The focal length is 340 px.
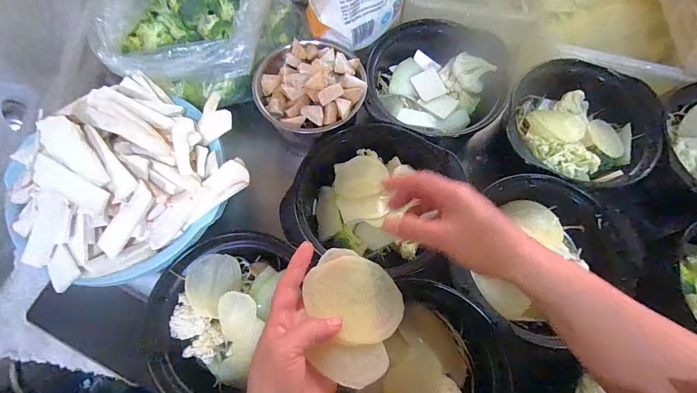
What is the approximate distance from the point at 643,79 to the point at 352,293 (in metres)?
0.47

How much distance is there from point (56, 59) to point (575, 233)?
0.76 meters

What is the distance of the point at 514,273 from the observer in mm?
242

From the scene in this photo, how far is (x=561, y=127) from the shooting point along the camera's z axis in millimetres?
443

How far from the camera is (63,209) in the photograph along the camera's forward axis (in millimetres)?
337

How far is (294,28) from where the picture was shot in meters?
0.47

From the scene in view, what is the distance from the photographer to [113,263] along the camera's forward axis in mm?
342

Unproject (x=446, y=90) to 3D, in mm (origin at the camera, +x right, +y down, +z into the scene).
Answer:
(137, -148, 479)

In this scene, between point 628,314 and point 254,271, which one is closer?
point 628,314

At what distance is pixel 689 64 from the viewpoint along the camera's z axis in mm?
430

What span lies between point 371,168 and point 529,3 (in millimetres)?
356

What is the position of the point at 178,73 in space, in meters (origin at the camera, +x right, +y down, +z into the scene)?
(-0.201, -0.145, 0.405)

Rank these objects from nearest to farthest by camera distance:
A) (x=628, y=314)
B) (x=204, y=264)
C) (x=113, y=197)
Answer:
(x=628, y=314)
(x=113, y=197)
(x=204, y=264)

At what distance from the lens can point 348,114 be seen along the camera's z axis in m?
0.41

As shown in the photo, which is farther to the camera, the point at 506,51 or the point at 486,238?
the point at 506,51

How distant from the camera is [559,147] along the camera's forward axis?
431 mm

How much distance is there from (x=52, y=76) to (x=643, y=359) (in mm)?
736

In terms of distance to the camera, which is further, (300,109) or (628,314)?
(300,109)

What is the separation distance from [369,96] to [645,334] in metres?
0.34

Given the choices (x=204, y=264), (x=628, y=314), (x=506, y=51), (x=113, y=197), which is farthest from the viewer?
(x=506, y=51)

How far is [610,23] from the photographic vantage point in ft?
1.72

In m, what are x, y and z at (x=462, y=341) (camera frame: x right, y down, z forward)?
(0.125, 0.160, 0.377)

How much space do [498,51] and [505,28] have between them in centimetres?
3.1
